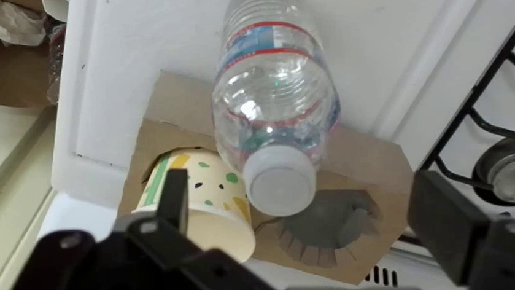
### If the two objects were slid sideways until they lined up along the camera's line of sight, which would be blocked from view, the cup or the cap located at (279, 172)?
the cup

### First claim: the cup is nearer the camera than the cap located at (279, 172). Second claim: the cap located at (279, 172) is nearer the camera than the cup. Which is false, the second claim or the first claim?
the first claim

